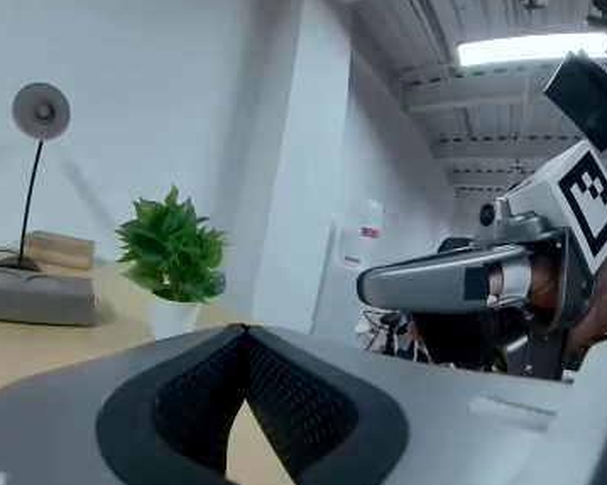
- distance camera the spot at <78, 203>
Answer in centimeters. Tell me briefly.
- Approximately 65.6 cm.
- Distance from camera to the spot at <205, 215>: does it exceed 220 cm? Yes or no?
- no
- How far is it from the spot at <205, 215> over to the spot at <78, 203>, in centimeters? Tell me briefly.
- Just about 53.4 cm.
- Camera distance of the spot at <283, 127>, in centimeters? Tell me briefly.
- Depth: 108.4 cm.
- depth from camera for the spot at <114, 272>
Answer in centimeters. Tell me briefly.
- It's about 67.9 cm away.
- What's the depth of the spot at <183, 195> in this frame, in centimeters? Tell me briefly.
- That's 97.3 cm.
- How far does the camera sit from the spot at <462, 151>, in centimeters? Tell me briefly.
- The depth is 372.0 cm.
